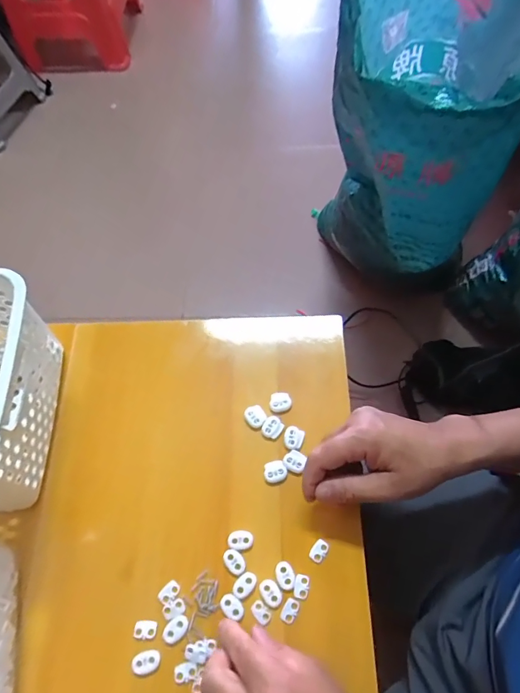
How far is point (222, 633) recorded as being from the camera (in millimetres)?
335

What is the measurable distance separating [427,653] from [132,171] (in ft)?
5.17

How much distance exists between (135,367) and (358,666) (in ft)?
1.16

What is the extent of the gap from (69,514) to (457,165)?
647mm

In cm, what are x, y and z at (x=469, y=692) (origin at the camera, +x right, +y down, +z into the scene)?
(20.0, 33.0, 37.5)

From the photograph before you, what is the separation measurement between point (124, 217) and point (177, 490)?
1409 mm

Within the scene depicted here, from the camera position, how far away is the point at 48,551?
39.7cm

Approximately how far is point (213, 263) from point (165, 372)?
121.7cm

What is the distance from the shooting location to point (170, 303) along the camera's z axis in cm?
178.5

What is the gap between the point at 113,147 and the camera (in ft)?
4.94

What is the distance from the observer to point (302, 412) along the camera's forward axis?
17.87 inches

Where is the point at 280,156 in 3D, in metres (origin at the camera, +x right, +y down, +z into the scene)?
(0.068, -0.561, 1.304)

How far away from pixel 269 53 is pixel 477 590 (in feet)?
6.27

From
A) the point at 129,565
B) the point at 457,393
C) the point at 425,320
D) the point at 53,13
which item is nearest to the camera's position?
the point at 129,565

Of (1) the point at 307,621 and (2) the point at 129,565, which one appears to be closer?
(1) the point at 307,621

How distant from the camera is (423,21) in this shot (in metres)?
0.74

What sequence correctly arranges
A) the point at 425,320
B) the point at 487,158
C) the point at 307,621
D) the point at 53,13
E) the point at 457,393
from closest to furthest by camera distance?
the point at 307,621 → the point at 487,158 → the point at 457,393 → the point at 425,320 → the point at 53,13

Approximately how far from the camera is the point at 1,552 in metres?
0.37

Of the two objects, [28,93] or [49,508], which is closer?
[49,508]

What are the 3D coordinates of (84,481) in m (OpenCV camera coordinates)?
(-0.172, 0.137, 0.431)

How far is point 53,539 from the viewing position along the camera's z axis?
0.40 meters

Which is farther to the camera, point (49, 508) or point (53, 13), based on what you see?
point (53, 13)

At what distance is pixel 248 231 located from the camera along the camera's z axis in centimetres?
154.1
